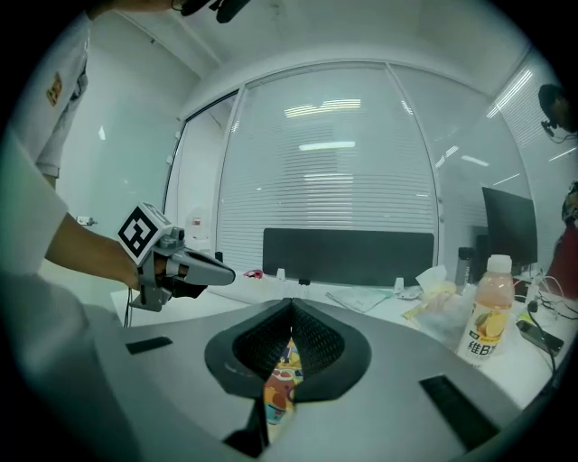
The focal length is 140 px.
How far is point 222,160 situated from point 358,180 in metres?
0.893

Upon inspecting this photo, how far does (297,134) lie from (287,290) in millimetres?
818

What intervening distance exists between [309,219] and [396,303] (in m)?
0.503

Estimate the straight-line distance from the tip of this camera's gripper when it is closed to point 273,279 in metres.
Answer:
0.591

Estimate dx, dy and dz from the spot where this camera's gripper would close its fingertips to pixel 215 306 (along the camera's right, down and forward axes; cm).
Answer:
(-22.8, 18.1, 25.6)

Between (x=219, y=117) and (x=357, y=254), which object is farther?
(x=219, y=117)

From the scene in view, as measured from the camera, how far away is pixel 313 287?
575mm

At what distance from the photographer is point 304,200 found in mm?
669

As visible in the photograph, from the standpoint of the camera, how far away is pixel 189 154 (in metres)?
1.556

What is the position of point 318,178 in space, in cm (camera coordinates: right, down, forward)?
(13.9, -27.0, 65.6)

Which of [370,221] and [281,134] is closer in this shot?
[370,221]

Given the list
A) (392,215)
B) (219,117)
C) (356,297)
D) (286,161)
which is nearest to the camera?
(356,297)

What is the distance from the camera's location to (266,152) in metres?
0.757

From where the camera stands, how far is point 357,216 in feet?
1.936

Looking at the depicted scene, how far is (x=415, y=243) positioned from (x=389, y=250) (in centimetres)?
13.1

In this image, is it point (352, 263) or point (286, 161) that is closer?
point (352, 263)

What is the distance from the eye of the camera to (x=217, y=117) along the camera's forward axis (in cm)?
184.6

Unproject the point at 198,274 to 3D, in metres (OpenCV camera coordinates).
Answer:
(-0.136, 0.064, 0.172)

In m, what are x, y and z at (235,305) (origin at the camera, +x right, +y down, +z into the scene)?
(-0.176, 0.235, 0.383)

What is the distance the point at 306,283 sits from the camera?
1.977ft

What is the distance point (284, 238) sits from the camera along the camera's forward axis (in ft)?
2.161

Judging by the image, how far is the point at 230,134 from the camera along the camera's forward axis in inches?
34.12

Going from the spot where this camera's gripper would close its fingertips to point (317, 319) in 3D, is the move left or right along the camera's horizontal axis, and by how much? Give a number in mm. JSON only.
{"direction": "right", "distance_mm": 23}

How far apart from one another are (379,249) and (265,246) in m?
0.542

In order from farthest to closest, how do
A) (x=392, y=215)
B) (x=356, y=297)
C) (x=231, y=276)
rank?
(x=392, y=215) > (x=356, y=297) > (x=231, y=276)

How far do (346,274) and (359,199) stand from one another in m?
0.351

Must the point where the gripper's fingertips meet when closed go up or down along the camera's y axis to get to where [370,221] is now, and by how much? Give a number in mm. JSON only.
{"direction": "up", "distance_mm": 98}
